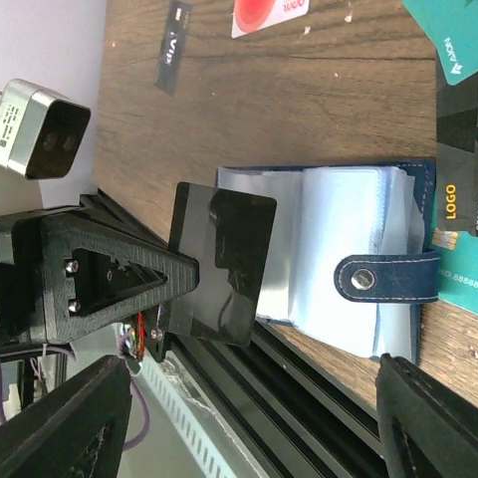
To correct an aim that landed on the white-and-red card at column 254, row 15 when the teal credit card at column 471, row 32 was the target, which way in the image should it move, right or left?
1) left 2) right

2

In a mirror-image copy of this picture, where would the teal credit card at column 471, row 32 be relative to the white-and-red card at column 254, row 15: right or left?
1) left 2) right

1

